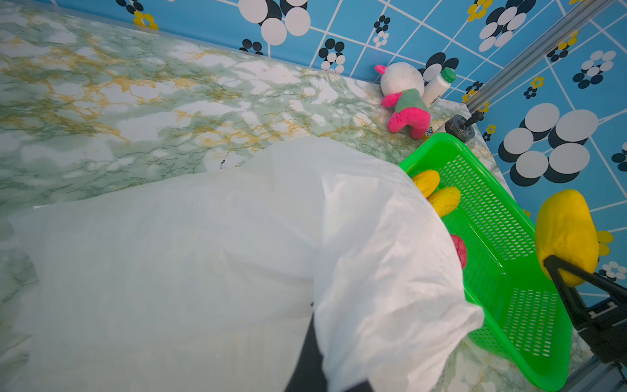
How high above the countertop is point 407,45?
Its height is 3.7 inches.

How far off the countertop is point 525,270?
Its height is 1.4 inches.

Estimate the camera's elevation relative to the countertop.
It's 13.3 inches up.

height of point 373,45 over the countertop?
Its height is 2.8 inches.

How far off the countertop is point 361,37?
Its height is 3.0 inches.

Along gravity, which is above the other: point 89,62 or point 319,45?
It's point 319,45.

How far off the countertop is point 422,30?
Its height is 5.3 inches.

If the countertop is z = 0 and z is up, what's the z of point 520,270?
Its height is 1.1 inches.

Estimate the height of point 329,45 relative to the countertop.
It's 1.6 inches up.

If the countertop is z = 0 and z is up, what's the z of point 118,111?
It's 0.0 inches up.

